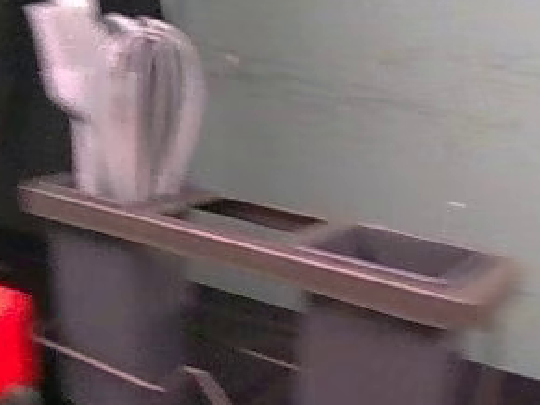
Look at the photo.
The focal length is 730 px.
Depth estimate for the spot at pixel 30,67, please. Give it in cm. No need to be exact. 93 centimetres
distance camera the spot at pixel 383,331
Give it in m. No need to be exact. 0.27 metres
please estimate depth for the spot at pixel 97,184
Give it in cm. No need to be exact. 37 centimetres
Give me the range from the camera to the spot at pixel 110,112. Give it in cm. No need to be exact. 35 centimetres
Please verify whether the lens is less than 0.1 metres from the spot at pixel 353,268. no
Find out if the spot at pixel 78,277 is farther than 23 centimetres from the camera yes
